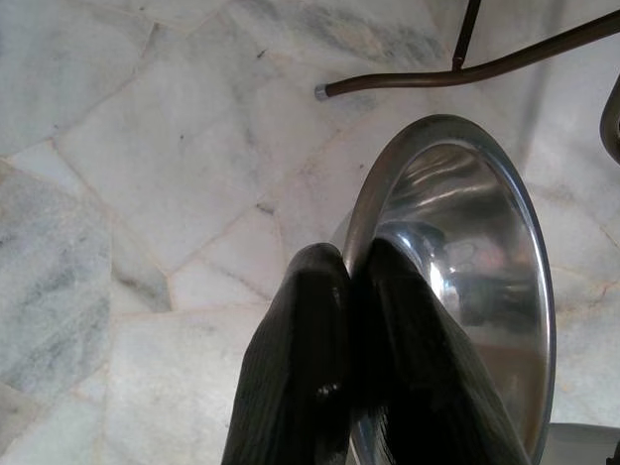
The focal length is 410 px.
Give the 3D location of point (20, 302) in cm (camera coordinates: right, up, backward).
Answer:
(-50.0, -12.2, -69.2)

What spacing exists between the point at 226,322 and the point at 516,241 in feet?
1.931

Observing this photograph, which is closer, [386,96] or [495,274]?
[495,274]

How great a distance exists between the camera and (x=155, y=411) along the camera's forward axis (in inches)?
26.43

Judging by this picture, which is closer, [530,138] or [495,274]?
[495,274]

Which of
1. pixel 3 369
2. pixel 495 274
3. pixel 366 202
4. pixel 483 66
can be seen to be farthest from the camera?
pixel 3 369

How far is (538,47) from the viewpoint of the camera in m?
0.484

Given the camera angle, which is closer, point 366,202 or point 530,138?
point 366,202

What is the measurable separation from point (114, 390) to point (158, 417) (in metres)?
0.088

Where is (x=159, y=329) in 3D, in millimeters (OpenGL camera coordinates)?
(-257, -166, -685)

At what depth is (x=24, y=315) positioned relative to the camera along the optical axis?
0.690m

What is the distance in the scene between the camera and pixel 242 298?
0.691 metres

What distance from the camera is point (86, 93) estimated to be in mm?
743

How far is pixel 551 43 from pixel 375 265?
530mm

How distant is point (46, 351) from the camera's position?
0.683m

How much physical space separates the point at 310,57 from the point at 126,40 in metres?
0.352

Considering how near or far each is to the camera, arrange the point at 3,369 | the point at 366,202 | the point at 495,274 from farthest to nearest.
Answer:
the point at 3,369, the point at 495,274, the point at 366,202

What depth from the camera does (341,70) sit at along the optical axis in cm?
74.3

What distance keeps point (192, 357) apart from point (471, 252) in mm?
610

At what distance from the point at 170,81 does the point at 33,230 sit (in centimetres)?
36.0

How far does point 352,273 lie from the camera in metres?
0.086

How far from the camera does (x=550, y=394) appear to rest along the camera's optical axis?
0.532ft

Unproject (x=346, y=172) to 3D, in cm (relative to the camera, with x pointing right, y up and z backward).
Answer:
(6.6, 10.8, -71.8)
